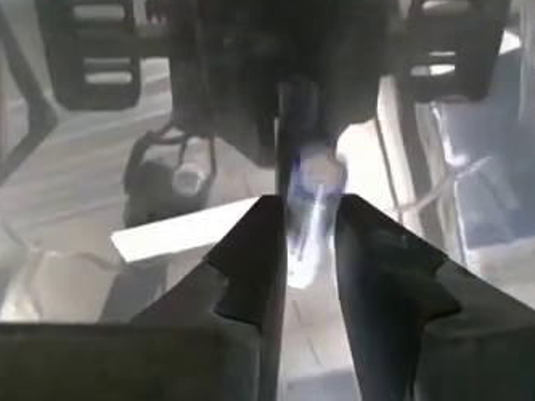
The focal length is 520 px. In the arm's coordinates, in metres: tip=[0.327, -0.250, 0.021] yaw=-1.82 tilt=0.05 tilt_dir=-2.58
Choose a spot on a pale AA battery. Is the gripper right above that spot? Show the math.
Pale AA battery: pixel (309, 210)
Going straight down, the gripper lands at: (303, 203)
Error right in the image ≈ 0.002 m
Error up in the image ≈ -0.003 m
Image right, in the arm's axes = (cos(yaw), sin(yaw)) = (cos(-1.82), sin(-1.82)) = (-0.247, -0.969)
Image up, in the arm's axes = (-sin(yaw), cos(yaw)) = (0.969, -0.247)
Move = error right · image right + error up · image up = 0.002 · (-0.247, -0.969) + (-0.003) · (0.969, -0.247) = (-0.003, -0.001) m
Goal = tip + move = (0.327, -0.250) + (-0.003, -0.001) = (0.324, -0.251) m
Length of the move = √((-0.003)² + (-0.001)²) = 0.003 m
Lined up (within 0.02 m)? 0.003 < 0.02, so yes
